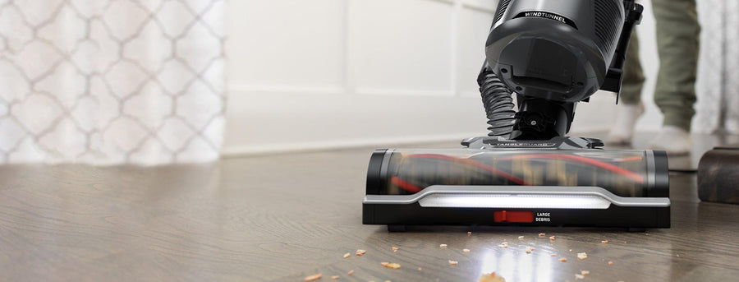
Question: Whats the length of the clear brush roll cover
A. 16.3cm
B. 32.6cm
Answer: B. 32.6cm

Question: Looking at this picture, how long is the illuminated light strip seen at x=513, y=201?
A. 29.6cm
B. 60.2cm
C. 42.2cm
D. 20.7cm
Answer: D. 20.7cm

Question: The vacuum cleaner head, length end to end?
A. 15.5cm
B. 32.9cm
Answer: B. 32.9cm

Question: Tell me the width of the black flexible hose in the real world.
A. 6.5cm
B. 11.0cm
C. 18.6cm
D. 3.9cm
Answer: D. 3.9cm

